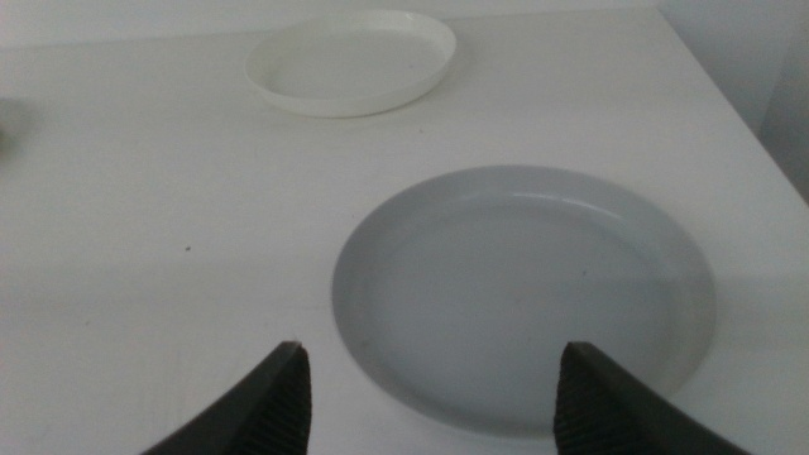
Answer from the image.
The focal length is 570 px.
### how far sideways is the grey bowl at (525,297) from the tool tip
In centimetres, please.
Right 5.5 centimetres

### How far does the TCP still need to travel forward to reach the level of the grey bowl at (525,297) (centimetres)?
16.0 centimetres

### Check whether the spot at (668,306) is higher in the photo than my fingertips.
Yes

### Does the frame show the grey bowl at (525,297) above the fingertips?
Yes

